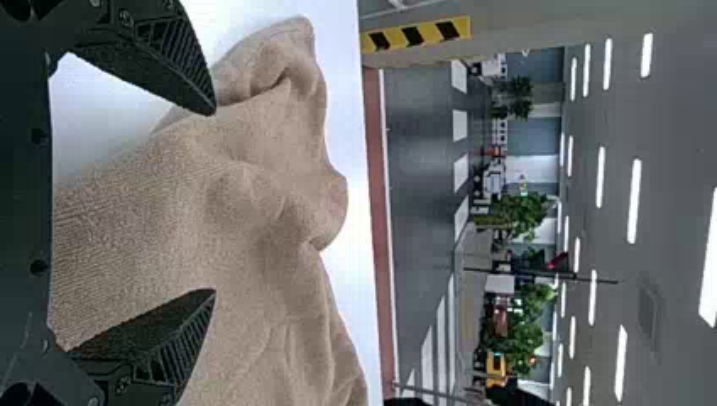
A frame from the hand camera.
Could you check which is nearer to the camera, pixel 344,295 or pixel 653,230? pixel 344,295
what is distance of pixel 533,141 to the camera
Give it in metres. 11.83 meters, roughly.
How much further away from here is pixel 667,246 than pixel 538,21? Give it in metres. 2.60 meters, approximately.
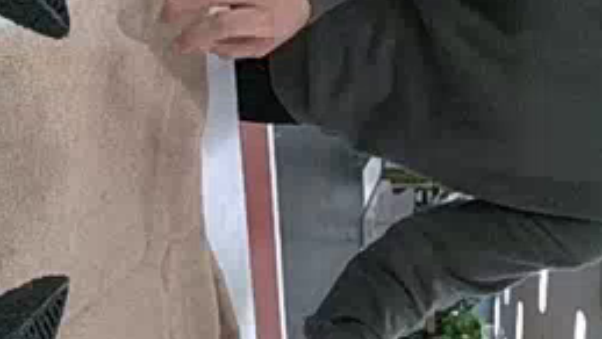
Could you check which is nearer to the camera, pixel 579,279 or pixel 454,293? pixel 454,293
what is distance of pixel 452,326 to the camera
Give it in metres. 10.91 meters, roughly.
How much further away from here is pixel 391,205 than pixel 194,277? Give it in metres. 8.66 meters, approximately.
